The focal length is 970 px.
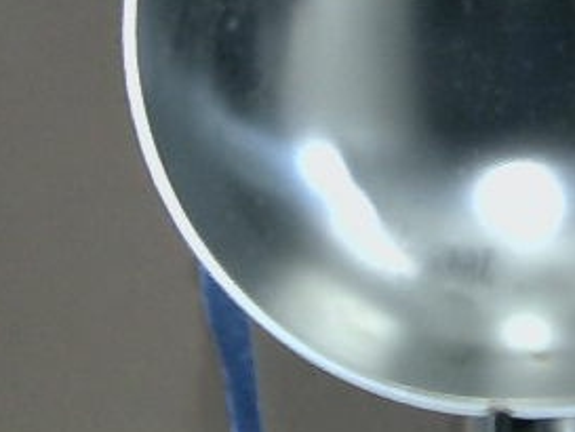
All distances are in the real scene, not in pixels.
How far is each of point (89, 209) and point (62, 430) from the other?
0.055m

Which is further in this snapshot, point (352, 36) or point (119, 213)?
point (119, 213)

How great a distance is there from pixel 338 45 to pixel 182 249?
0.097 metres

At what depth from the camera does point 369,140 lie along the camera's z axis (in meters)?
0.159

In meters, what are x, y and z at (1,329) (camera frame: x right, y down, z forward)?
(-0.069, 0.027, 0.256)

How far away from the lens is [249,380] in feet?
0.797

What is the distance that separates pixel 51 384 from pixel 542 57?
15.3 cm

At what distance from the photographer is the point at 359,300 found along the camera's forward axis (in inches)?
5.87

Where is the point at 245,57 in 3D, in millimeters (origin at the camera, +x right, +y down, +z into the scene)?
(-7, -25, 156)

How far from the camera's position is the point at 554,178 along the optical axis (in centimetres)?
15.7

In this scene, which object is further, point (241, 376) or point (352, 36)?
point (241, 376)

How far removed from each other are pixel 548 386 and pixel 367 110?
5.5 cm

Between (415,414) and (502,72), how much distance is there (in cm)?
10.3

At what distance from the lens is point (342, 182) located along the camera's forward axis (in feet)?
0.516

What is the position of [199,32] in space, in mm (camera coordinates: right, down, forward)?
(-14, -28, 152)

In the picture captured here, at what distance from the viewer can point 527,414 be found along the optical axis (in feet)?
0.400

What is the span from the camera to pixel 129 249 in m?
0.246

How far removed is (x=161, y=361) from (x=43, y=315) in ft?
0.103

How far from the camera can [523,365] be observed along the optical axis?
0.135 meters

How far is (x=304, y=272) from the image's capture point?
0.490 feet
